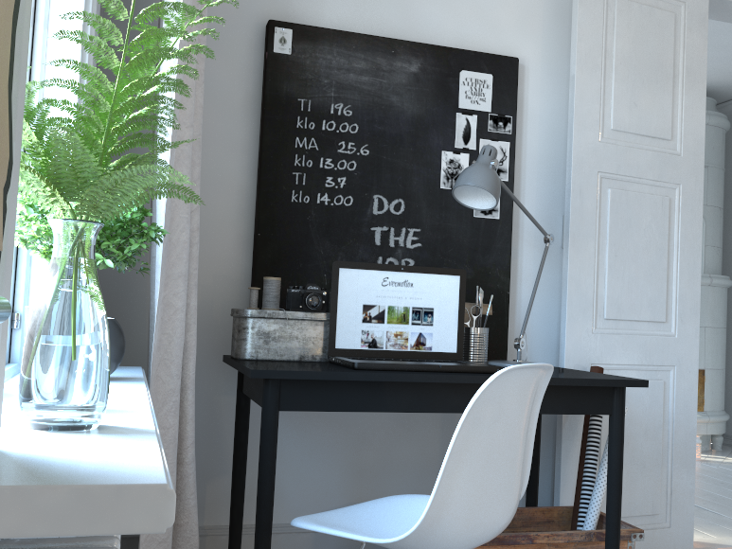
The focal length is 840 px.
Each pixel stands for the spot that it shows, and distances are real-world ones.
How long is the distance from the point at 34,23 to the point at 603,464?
2135 mm

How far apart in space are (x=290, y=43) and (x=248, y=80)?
0.64 feet

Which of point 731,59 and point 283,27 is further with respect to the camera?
point 731,59

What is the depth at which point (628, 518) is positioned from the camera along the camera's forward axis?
10.3ft

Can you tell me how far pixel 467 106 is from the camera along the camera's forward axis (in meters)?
3.08

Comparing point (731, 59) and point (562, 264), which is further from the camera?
point (731, 59)

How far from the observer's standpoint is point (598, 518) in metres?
2.74

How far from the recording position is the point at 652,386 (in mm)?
3193

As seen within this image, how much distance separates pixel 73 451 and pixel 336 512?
1211 mm

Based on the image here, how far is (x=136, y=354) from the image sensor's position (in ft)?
9.17

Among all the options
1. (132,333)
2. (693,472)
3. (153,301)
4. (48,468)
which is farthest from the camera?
(693,472)

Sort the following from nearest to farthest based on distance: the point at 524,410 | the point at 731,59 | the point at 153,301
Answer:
the point at 524,410
the point at 153,301
the point at 731,59

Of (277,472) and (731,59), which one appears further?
(731,59)

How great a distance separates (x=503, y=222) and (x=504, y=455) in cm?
148

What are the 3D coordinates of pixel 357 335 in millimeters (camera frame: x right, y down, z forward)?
(-26, 189, 2602)

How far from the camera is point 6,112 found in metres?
0.65

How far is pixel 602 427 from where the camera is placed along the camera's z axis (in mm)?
3087

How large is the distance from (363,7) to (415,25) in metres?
0.20

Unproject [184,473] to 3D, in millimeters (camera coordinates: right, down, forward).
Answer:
(-460, 505, 2150)

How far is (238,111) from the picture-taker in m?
2.91

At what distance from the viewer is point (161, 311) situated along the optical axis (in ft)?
6.61

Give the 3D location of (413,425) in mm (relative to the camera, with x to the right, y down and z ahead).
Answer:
(172, 548, 3044)

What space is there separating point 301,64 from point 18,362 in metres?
1.51
